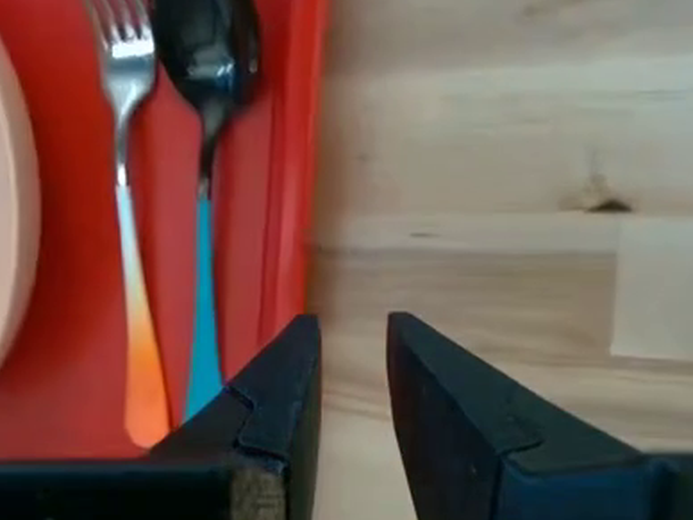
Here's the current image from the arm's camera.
what depth is pixel 33,197 at
[centimetres] Tell me briefly.
=> The z-distance from the camera to pixel 33,197 is 22.0cm.
Pixel 41,249 or pixel 433,238, farther from camera? Tell me briefly.
=> Measured from the camera, the farther of pixel 41,249 and pixel 433,238 is pixel 41,249.
Less than 47cm from the camera: is that where pixel 458,285 is?
=> yep
